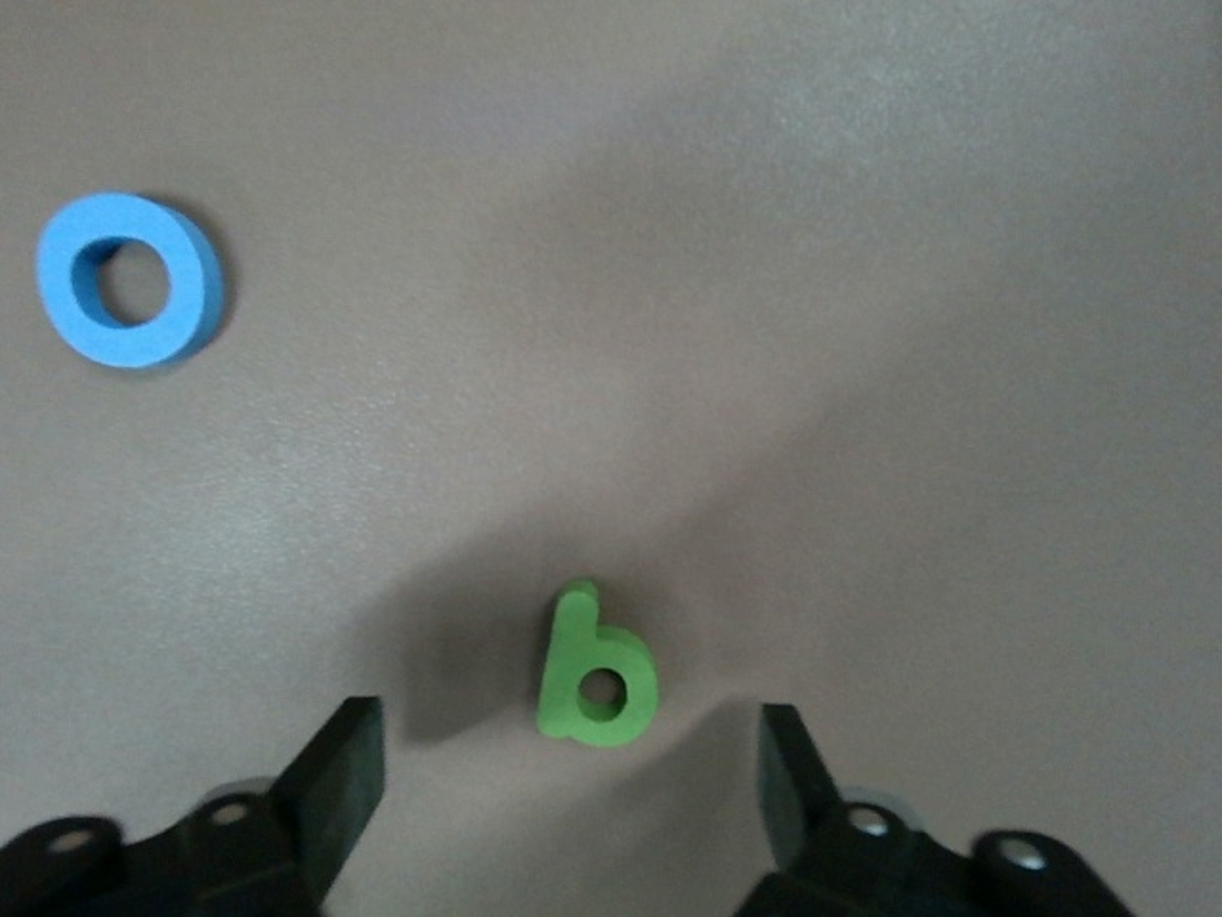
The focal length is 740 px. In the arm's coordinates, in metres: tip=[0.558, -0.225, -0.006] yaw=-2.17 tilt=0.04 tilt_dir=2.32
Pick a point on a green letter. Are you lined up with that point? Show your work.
Green letter: pixel (583, 648)
Spot straight below the gripper: (571, 743)
Error right in the picture ~ 0.004 m
Error up in the picture ~ 0.026 m
Picture right, in the arm's axes = (cos(yaw), sin(yaw)) = (cos(-2.17), sin(-2.17)) = (-0.564, -0.826)
Picture up, in the arm's axes = (-sin(yaw), cos(yaw)) = (0.826, -0.564)
Move = error right * picture right + error up * picture up = 0.004 * (-0.564, -0.826) + 0.026 * (0.826, -0.564) = (0.019, -0.018) m
Goal = tip + move = (0.558, -0.225) + (0.019, -0.018) = (0.577, -0.243) m
Length of the move = sqrt(0.019**2 + (-0.018)**2) = 0.026 m
Lined up (within 0.02 m)? 0.026 >= 0.02, so no
